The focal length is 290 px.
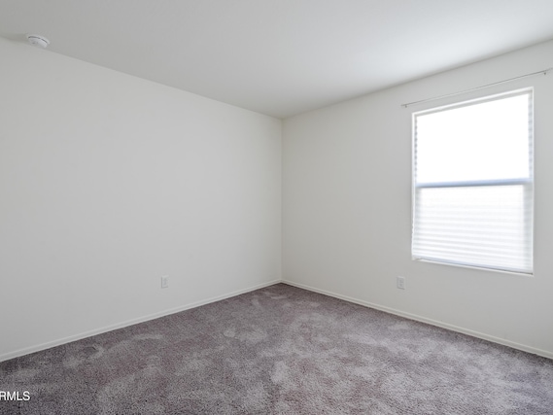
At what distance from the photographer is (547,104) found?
2.38 meters

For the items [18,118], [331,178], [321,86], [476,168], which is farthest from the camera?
[331,178]

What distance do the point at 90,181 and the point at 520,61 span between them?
3892mm

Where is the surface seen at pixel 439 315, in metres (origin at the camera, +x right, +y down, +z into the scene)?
(1.63, 1.08, 2.96)

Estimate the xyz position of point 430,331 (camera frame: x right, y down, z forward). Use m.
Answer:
(1.46, 1.19, 2.83)

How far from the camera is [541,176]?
2.41 meters

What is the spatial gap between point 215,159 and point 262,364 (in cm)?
242

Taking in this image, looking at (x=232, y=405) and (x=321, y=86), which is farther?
(x=321, y=86)

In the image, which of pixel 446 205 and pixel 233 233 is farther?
pixel 233 233

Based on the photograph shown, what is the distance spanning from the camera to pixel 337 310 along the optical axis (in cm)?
337

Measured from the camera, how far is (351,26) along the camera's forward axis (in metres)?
2.16

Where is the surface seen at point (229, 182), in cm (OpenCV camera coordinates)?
(-62, -33, 387)

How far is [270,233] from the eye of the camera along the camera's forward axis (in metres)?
4.41

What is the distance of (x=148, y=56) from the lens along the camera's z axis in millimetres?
2581

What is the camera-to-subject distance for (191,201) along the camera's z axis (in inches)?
137

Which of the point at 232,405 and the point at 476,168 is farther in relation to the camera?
the point at 476,168

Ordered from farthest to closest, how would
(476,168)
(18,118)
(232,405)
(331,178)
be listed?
1. (331,178)
2. (476,168)
3. (18,118)
4. (232,405)

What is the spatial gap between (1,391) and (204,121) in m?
2.97

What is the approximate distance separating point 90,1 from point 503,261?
12.3ft

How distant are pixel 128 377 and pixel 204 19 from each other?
2577 mm

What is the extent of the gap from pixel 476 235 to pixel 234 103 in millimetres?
3089

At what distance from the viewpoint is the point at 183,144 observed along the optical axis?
11.1ft

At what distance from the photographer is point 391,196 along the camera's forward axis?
332cm
